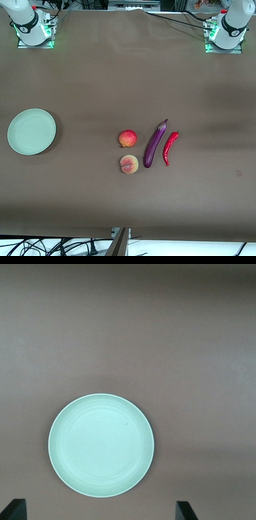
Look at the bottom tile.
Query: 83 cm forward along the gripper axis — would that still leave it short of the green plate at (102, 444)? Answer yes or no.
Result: no
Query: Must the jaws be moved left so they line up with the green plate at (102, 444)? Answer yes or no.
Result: yes
